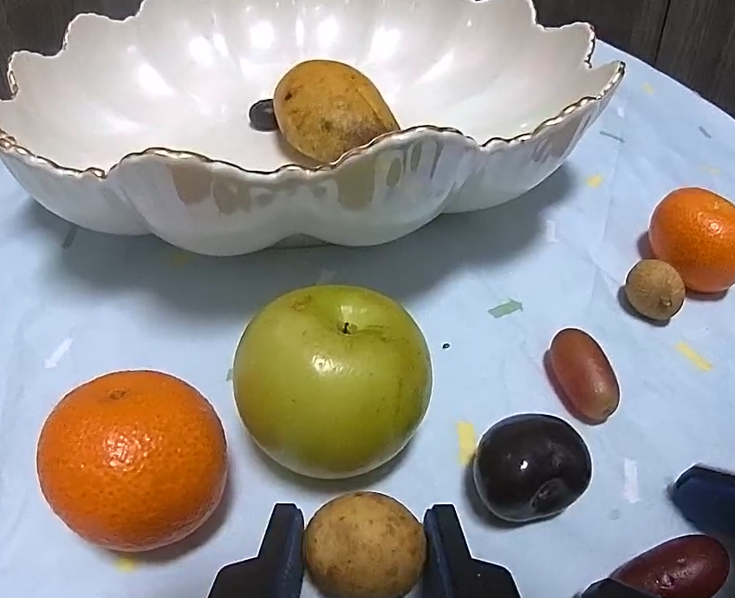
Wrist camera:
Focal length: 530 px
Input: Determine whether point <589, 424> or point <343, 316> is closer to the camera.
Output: point <343, 316>
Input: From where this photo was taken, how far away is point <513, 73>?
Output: 26.4 cm
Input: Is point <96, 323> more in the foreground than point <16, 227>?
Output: yes
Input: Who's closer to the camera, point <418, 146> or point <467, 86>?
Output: point <418, 146>
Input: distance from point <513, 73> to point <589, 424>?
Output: 19.9 cm
